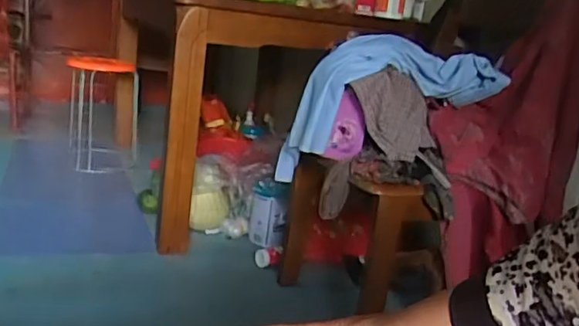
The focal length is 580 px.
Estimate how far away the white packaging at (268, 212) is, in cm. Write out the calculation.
Opposite edges: (271, 179), (262, 247)
Real size ≈ 22.1 cm
Apparent size = √((271 - 262)² + (247 - 179)²) = 69 px
Depth = focal length · real size / apparent size = 580 · 22.1 / 69 = 185.8 cm
